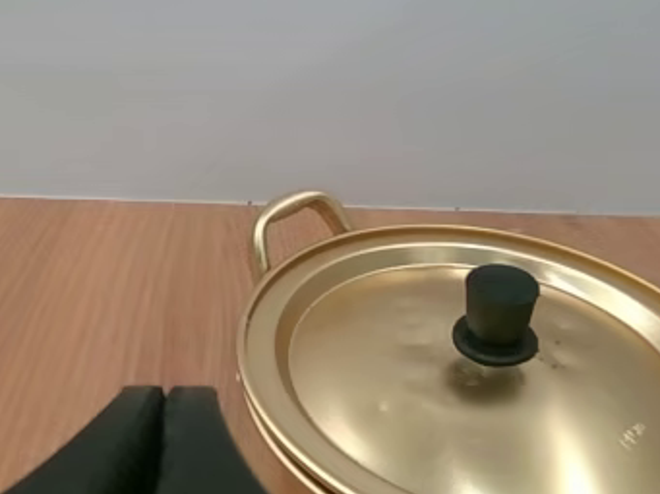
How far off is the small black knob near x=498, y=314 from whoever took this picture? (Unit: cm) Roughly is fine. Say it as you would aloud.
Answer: twenty-four centimetres
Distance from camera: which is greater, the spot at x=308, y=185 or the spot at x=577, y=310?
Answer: the spot at x=308, y=185
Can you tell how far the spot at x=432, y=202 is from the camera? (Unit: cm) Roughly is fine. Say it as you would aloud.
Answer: fifty-one centimetres
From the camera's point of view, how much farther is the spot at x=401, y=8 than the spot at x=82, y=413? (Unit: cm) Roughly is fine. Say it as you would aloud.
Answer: twelve centimetres
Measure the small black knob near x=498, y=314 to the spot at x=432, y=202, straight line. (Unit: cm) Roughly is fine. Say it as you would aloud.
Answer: twenty-seven centimetres
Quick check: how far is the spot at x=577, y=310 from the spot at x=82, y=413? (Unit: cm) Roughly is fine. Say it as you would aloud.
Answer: twenty-one centimetres
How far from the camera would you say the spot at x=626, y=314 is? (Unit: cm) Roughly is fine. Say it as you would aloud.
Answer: twenty-nine centimetres
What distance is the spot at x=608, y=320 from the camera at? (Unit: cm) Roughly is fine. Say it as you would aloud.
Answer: twenty-nine centimetres
